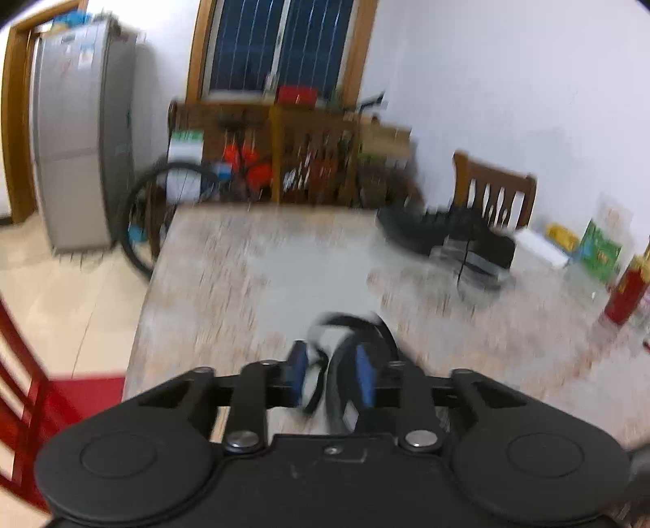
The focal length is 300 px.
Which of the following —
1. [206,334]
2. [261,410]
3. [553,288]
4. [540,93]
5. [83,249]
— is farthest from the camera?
[83,249]

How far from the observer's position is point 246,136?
6.290 feet

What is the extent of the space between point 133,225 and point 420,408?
6.593 feet

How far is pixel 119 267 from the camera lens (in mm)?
1451

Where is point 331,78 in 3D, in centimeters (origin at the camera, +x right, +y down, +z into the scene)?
(-0.9, -159.9, 204.6)

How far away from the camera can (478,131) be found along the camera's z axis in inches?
51.87

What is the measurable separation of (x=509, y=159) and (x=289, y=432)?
1.44 m

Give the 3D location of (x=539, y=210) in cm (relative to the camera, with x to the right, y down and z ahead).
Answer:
(88.0, -28.8, 105.0)

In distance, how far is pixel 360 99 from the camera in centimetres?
207.2

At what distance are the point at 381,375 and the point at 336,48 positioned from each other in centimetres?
259.3

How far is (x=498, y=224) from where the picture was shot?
952 mm

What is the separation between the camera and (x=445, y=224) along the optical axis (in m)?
0.52

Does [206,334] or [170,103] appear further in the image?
[170,103]

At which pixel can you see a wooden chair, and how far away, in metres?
(493, 190), 0.878 metres

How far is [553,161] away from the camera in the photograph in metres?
0.94

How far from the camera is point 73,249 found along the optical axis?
56.31 inches

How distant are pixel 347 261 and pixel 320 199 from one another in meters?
1.12

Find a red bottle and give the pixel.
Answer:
(626,293)

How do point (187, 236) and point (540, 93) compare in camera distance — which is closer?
point (187, 236)
